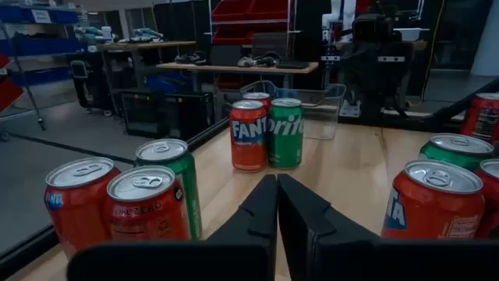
Question: A tray lid slides in from the camera's right side. Which is hidden first: the green soda can at <458, 149> or the red soda can at <248, 114>?
Answer: the green soda can

Question: Which fits the blank to make this false, farther from or closer to: 'the red soda can at <248, 114> is ___ the camera than the green soda can at <458, 149>'?
Answer: closer to

Question: Comparing closeness to the camera, which of these claims is a mistake: the green soda can at <458, 149> is nearer or the red soda can at <248, 114> is nearer?
Answer: the red soda can is nearer

Question: Measuring how far the green soda can at <458, 149> is from the red soda can at <248, 114>, with the tape's end hooked on the green soda can at <458, 149>, which way does the tape run across the photo: right or left?
Answer: left

